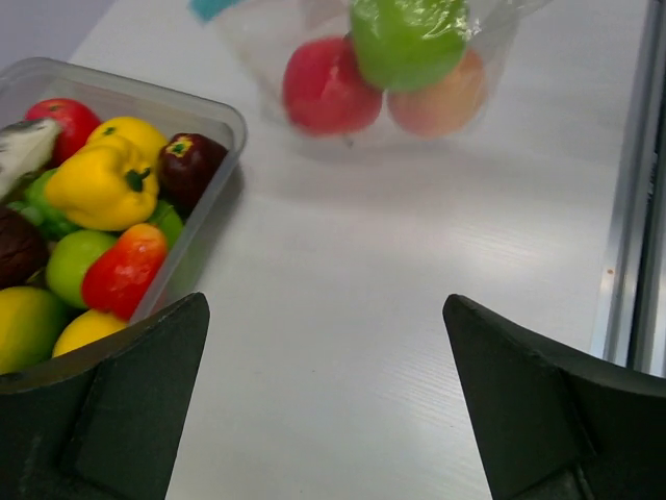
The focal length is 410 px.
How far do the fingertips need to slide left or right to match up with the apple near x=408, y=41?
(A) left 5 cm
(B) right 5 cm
(B) right 5 cm
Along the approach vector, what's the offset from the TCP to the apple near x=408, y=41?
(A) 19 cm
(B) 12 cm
(A) 19 cm
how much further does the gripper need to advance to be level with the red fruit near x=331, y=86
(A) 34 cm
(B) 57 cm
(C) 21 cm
(C) 21 cm
